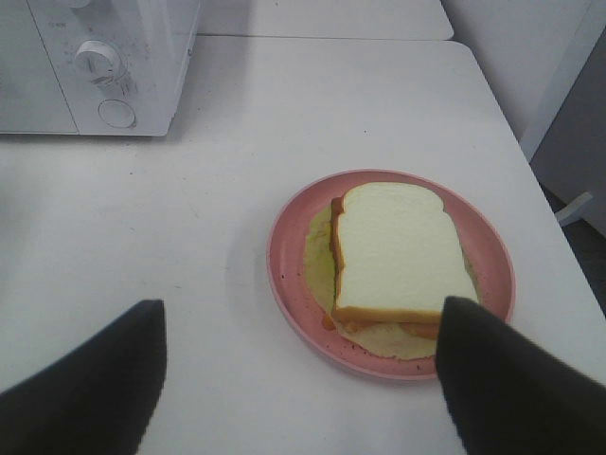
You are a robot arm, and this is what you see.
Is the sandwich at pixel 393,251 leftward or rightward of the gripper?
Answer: To bring the tool in line with the sandwich at pixel 393,251, nudge it right.
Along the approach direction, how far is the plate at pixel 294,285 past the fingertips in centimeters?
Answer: Along the gripper's pointing direction, the plate at pixel 294,285 lies ahead of the fingertips by 25.6 cm.
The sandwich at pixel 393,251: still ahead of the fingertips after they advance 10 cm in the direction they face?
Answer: yes
